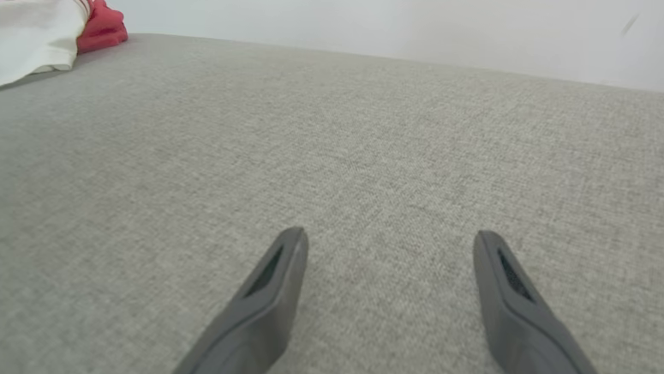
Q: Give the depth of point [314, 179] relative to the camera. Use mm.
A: around 146 millimetres
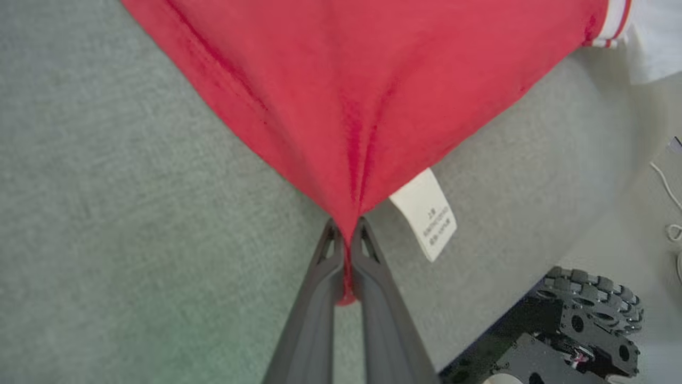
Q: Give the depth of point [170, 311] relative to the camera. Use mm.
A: around 82 millimetres
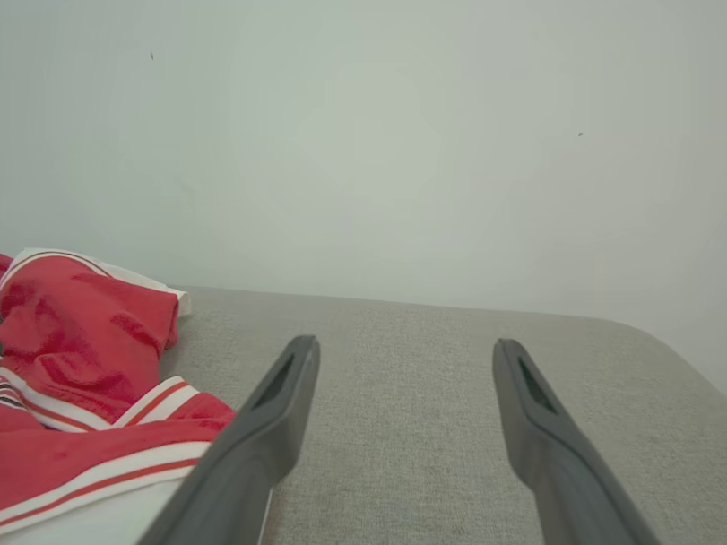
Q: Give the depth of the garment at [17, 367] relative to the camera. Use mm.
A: around 296 millimetres
